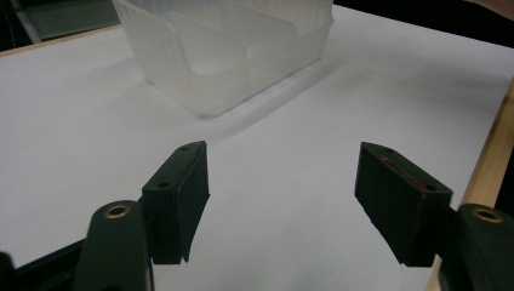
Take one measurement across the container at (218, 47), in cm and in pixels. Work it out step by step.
Real size ~ 22.3 cm
Edge pixels: (136, 58), (318, 58)
Size in pixels = 318 - 136 = 182 px
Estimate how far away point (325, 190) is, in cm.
20.4
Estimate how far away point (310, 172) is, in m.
0.217
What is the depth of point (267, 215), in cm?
18.6
